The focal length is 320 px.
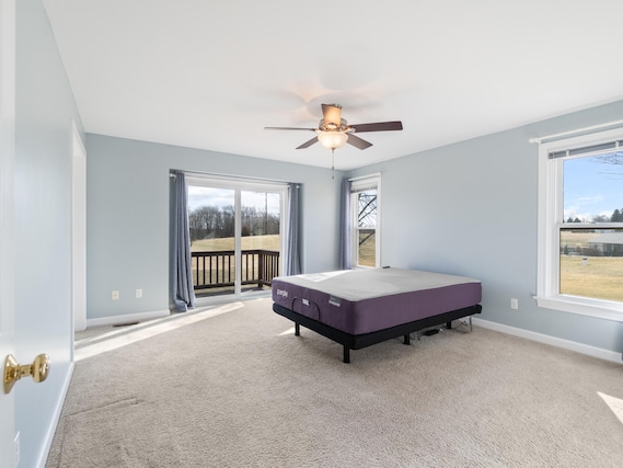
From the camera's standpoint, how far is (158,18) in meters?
1.92

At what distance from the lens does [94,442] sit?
6.29 ft

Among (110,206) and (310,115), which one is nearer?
(310,115)

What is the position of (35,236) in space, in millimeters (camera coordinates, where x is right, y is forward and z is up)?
(-1339, 1612, -11)

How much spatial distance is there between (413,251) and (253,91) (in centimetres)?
334

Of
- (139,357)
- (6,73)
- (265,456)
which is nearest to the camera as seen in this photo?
(6,73)

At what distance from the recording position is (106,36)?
210 cm

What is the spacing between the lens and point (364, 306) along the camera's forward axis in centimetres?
272

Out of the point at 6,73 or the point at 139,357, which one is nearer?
the point at 6,73

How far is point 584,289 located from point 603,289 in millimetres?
163

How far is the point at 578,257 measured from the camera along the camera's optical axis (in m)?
3.29

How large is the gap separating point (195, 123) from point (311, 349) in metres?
2.81

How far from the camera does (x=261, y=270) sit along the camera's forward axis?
5.95 meters

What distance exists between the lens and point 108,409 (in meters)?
2.24

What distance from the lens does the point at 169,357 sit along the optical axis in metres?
3.10

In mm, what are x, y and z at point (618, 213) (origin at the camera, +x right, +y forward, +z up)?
(2995, 2998, 203)

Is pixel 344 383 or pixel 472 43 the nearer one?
pixel 472 43

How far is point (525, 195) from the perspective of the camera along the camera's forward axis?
3547mm

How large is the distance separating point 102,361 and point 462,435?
3.05 meters

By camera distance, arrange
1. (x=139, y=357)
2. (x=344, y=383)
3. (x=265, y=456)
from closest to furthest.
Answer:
(x=265, y=456)
(x=344, y=383)
(x=139, y=357)

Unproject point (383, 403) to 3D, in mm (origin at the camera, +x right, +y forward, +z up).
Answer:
(518, 2252, -1206)

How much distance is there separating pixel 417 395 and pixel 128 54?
3.23 m

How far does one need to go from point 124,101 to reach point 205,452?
3037mm
